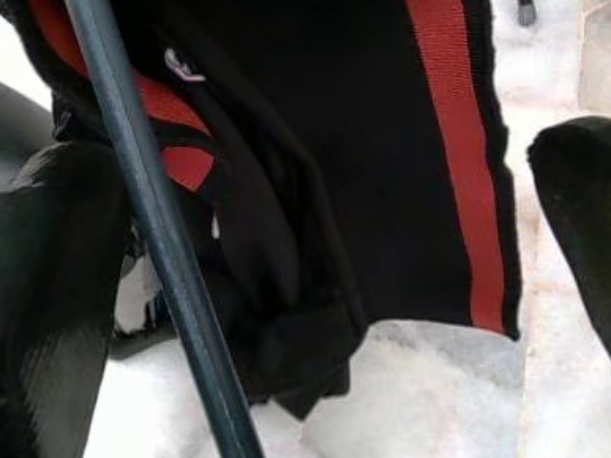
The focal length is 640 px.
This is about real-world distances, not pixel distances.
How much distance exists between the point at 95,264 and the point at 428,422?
69.6 cm

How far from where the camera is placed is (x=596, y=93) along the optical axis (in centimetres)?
76.5

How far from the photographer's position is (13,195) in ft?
0.237

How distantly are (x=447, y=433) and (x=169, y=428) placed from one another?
31.8cm

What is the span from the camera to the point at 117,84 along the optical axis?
70 mm

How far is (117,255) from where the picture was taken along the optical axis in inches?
3.28

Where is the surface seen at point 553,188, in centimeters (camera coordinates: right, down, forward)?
(3.8, -0.6, 9.7)

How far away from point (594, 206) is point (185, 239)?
54mm

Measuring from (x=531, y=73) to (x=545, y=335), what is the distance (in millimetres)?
323

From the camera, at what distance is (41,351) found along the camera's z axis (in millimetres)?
62

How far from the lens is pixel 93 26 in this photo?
0.229 feet

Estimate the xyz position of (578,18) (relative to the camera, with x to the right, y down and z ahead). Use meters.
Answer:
(0.354, -0.273, 0.800)

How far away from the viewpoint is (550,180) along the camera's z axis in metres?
0.098

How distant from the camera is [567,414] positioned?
0.677 metres
